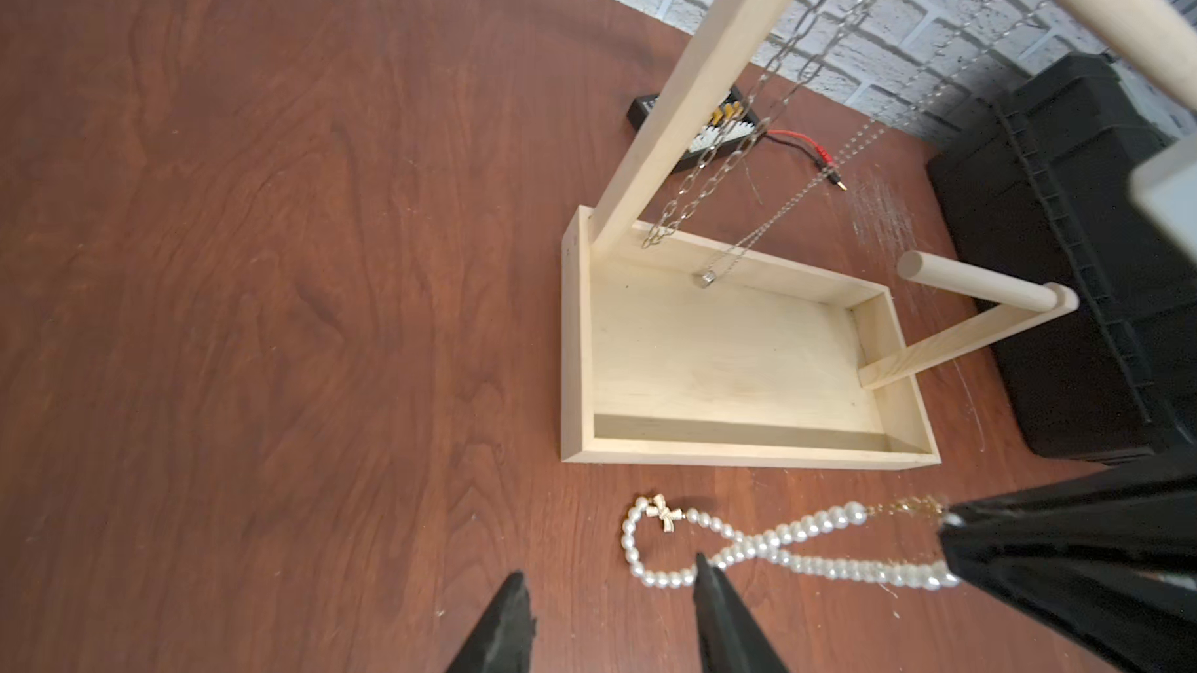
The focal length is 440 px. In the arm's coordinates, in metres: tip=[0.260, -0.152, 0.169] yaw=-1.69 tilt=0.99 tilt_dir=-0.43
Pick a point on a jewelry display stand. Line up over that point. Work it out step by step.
Jewelry display stand: at (762, 368)
Going straight down, the gripper lands at: (490, 572)
Gap right in the picture: about 0.195 m
Gap up in the picture: about 0.132 m
Picture right, in the arm's axes = (cos(yaw), sin(yaw)) = (cos(-1.69), sin(-1.69)) = (-0.119, -0.993)
Picture up, in the arm's axes = (-sin(yaw), cos(yaw)) = (0.993, -0.119)
Move = gap right * picture right + gap up * picture up = 0.195 * (-0.119, -0.993) + 0.132 * (0.993, -0.119) = (0.108, -0.209) m
Target = tip + move = (0.260, -0.152) + (0.108, -0.209) = (0.368, -0.361) m
Length of the move = sqrt(0.108^2 + (-0.209)^2) = 0.235 m
Lined up before moving (within 0.02 m)? 0.235 >= 0.02, so no
